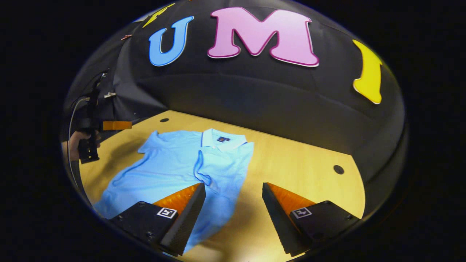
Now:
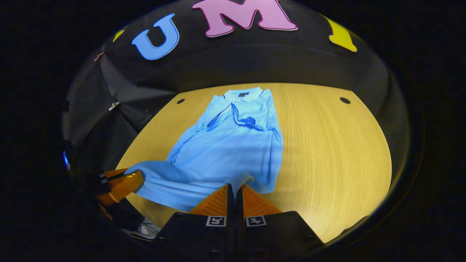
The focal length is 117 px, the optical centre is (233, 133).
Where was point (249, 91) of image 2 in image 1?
[231, 137]
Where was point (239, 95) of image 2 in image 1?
[218, 139]
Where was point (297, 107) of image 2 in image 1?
[275, 173]
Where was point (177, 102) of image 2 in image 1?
[161, 120]
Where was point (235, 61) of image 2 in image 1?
[228, 96]
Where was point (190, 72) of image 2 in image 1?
[183, 93]
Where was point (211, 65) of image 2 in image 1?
[203, 93]
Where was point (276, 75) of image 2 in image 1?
[270, 124]
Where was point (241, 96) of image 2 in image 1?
[219, 141]
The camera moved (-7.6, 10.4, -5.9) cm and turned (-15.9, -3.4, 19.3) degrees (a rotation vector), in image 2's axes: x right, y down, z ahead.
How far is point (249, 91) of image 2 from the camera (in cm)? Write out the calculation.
Same point in image 1: (231, 137)
Lens distortion: too large to triangulate
Estimated depth ≈ 48.6 cm
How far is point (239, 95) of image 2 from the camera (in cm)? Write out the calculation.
Same point in image 1: (218, 139)
Lens distortion: too large to triangulate
Estimated depth ≈ 48.3 cm
